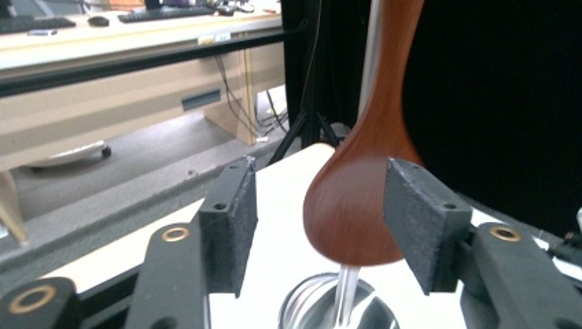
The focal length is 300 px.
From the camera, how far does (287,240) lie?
451 millimetres

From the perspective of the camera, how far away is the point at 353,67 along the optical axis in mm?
1206

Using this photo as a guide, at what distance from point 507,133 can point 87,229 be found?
1.703 metres

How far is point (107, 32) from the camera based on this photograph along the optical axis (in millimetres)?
1146

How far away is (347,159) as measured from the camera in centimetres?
16.3

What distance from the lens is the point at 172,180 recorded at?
155.0 cm

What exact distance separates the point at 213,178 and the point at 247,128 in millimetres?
382

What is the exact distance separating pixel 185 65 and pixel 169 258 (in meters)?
1.467

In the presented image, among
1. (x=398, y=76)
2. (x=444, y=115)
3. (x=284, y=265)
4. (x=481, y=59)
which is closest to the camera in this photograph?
(x=398, y=76)

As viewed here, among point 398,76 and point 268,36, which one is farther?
point 268,36

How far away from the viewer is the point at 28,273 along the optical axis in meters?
1.107

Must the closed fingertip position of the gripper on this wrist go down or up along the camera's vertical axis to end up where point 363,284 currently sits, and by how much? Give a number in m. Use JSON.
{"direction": "down", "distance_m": 0.146}

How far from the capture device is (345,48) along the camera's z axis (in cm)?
119.1

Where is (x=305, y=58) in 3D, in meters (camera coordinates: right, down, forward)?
(0.063, -0.475, 1.324)

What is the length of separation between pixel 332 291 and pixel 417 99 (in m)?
1.052

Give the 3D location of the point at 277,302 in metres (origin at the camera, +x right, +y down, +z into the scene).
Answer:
(-0.017, 0.171, 0.370)

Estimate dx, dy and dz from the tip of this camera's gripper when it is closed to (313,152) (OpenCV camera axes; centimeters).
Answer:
(4.0, -3.4, 54.3)

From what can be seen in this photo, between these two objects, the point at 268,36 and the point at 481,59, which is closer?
the point at 481,59

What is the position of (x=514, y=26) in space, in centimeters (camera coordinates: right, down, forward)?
(66.8, -41.5, 88.7)

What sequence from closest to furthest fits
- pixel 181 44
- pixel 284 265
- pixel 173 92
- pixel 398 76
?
pixel 398 76, pixel 284 265, pixel 181 44, pixel 173 92

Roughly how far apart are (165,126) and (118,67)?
1.156 metres

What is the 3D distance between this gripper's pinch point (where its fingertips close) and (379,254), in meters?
0.109

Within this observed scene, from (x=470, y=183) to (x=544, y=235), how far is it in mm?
305

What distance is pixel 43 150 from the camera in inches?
45.34

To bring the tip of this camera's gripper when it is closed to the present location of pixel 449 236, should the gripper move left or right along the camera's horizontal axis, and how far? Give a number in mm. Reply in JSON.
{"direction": "right", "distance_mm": 29}

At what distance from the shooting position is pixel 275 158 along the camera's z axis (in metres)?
1.330

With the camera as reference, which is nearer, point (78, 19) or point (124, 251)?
point (124, 251)
